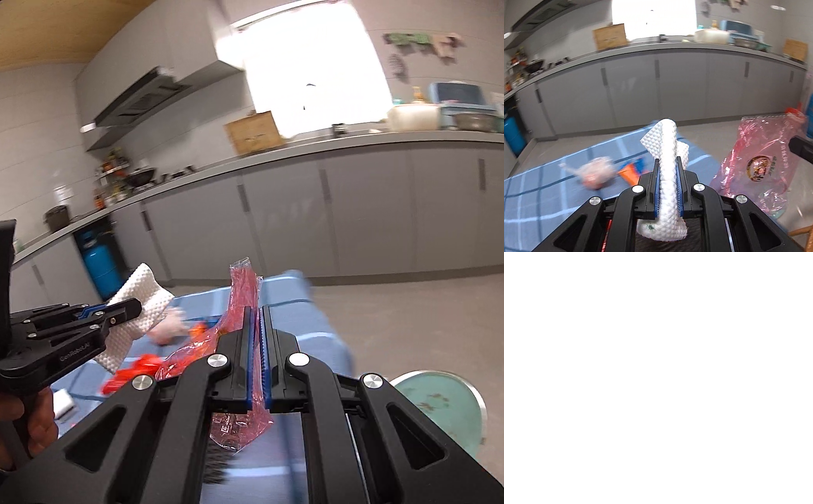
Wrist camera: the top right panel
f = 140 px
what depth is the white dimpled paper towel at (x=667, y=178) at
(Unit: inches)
Approx. 3.7 inches
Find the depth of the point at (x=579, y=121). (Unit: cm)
Approx. 122.5 centimeters
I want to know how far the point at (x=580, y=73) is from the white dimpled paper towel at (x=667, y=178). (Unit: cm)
Approx. 121.2 centimeters
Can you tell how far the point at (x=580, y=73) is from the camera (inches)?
Approx. 38.9 inches
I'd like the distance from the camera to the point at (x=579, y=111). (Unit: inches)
Approx. 46.2 inches
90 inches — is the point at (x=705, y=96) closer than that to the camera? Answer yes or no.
Yes
